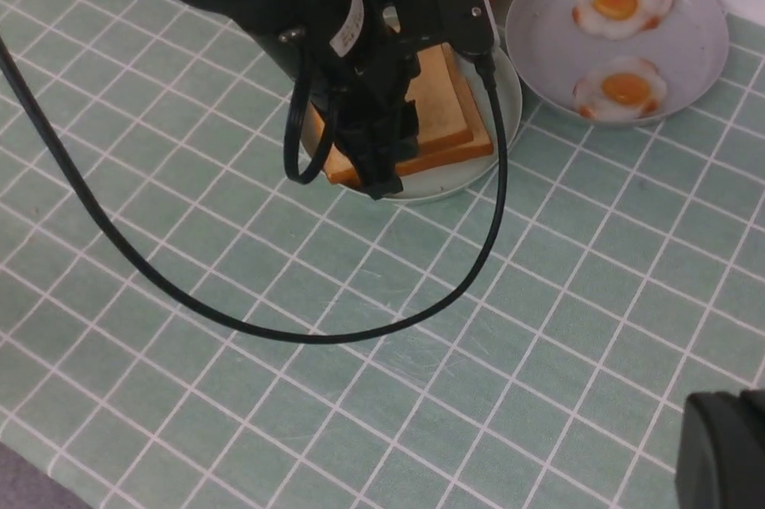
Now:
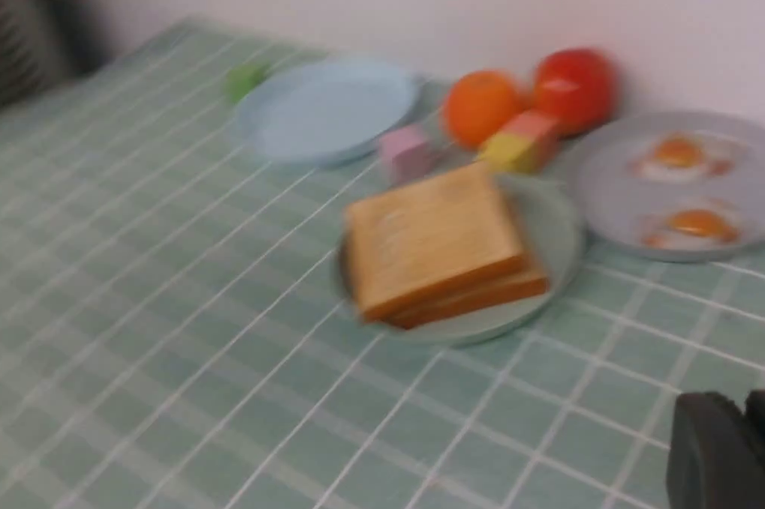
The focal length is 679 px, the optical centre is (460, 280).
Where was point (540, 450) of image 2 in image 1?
[483, 299]
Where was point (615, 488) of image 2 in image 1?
[537, 330]
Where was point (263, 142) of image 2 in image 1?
out of view
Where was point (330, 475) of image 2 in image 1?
[314, 318]
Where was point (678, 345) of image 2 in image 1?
[597, 208]
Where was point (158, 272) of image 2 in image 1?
[119, 111]
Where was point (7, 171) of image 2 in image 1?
out of view
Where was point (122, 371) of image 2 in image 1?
[110, 217]
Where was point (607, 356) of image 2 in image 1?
[539, 218]
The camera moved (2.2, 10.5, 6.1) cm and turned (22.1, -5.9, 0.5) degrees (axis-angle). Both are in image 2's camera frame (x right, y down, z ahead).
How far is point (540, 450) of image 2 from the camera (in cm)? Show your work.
Same point in image 1: (483, 299)
Lens distortion: small
Without the rotation = (483, 299) rotated by (-22.1, 5.9, -0.5) degrees = (561, 579)
Parallax in y = 579 - 450 = 129 px
Pixels from centre = 579 - 280 = 299 px
Depth = (focal length * move down - pixels from centre * move ahead) / parallax = (679 * 10.5 - 299 * 6.1) / 129 = (7129.5 - 1823.9) / 129 = 5305.6 / 129 = 41.1 cm
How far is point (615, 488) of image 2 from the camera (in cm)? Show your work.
Same point in image 1: (537, 330)
Lens distortion: small
Without the rotation = (537, 330) rotated by (-22.1, 5.9, -0.5) degrees = (625, 619)
Parallax in y = 619 - 488 = 131 px
Pixels from centre = 619 - 280 = 339 px
Depth = (focal length * move down - pixels from centre * move ahead) / parallax = (679 * 10.5 - 339 * 6.1) / 131 = (7129.5 - 2067.9) / 131 = 5061.6 / 131 = 38.6 cm
